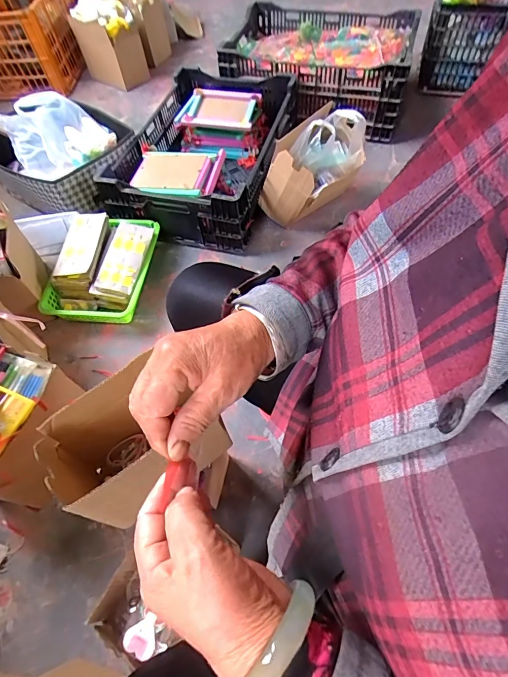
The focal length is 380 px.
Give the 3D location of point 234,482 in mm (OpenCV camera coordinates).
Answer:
(-39, 284, 748)

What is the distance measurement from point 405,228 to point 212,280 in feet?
1.06

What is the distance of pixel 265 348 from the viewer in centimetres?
27.7

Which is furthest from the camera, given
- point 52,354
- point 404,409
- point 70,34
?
point 70,34

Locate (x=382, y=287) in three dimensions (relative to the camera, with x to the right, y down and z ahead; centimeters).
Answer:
(8.5, -3.4, 24.9)

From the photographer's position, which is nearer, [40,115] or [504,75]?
[504,75]

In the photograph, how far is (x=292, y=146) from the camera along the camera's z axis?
88.8 centimetres

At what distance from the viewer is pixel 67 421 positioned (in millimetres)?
467

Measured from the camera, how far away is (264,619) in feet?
0.64

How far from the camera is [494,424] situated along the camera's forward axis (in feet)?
0.49

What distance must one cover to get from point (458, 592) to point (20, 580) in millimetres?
819

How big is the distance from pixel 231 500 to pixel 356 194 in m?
0.95

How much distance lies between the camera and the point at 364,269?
0.880 ft

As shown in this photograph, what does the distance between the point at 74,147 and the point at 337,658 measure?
133.9 centimetres

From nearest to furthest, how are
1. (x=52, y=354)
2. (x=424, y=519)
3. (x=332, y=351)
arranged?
(x=424, y=519), (x=332, y=351), (x=52, y=354)

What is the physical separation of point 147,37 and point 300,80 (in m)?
0.78

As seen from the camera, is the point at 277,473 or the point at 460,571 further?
the point at 277,473

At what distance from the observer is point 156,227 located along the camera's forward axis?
3.452 ft

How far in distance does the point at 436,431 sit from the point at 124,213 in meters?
1.08

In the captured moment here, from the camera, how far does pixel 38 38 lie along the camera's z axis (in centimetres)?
163.0

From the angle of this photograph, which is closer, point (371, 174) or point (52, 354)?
point (52, 354)

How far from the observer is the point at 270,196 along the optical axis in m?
1.06

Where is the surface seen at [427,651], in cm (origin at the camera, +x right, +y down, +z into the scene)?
(7.4, 13.4, 16.2)
